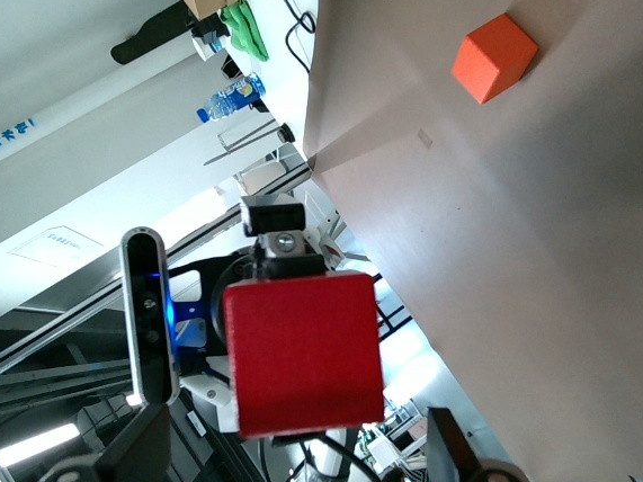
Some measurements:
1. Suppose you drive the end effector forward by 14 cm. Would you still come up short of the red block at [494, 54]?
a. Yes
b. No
a
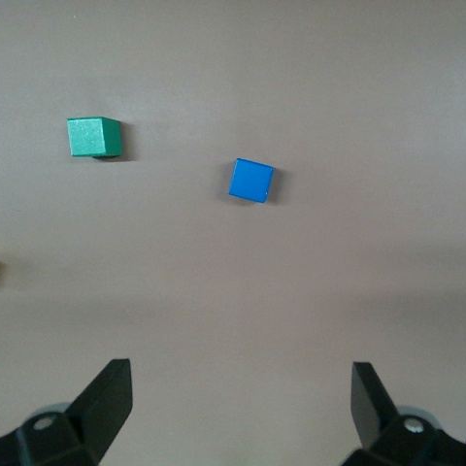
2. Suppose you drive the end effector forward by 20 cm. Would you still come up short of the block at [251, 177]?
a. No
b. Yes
b
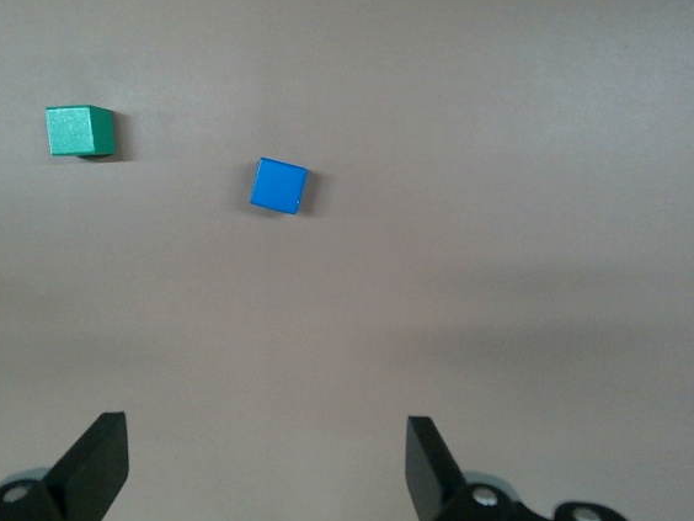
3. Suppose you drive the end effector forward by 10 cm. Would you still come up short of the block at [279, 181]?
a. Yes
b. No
a
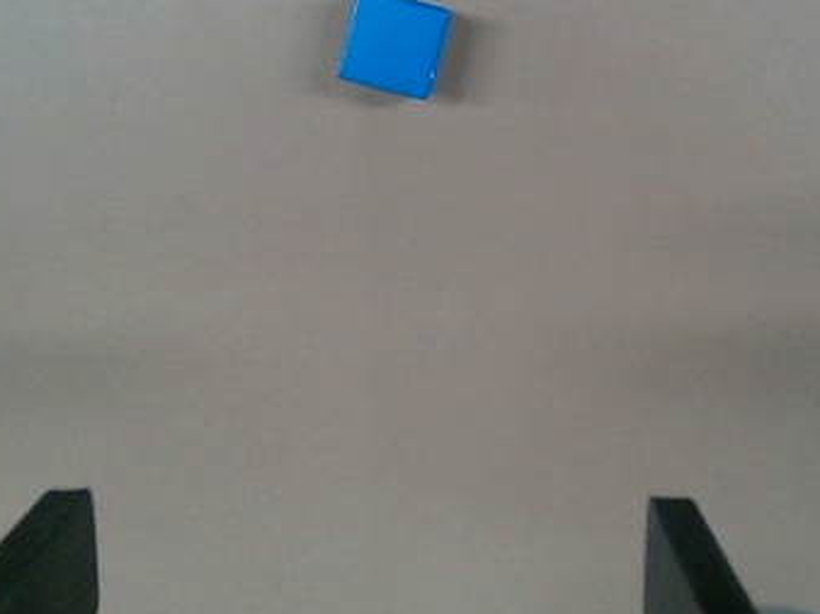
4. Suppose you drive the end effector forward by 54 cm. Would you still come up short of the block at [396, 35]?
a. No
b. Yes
a
